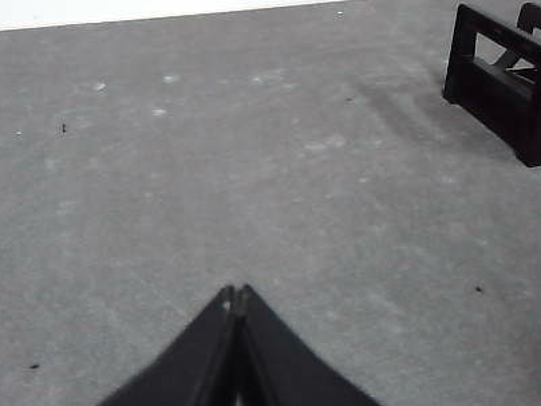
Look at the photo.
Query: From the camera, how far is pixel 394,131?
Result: 46.4 centimeters.
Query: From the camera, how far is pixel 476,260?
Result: 33.7 centimeters.
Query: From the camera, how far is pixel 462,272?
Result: 32.9 centimeters.
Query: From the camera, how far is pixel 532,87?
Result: 44.2 centimeters.
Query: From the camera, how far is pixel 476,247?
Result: 34.6 centimeters.
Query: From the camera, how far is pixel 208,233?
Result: 35.8 centimeters.
